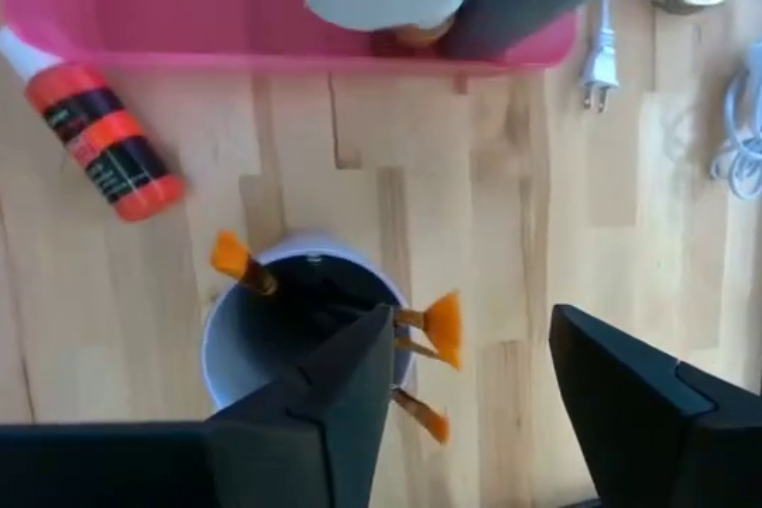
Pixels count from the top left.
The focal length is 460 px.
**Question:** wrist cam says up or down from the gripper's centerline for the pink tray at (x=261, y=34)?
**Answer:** up

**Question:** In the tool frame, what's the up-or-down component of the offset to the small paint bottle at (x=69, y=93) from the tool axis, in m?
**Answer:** up 0.049 m

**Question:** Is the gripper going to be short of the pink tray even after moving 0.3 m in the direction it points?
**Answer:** no

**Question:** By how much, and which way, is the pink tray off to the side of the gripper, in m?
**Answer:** left 0.112 m

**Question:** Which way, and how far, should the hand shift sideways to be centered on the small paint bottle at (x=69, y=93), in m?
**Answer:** left 0.186 m

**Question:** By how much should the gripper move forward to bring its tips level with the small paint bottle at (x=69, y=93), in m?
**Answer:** about 0.131 m

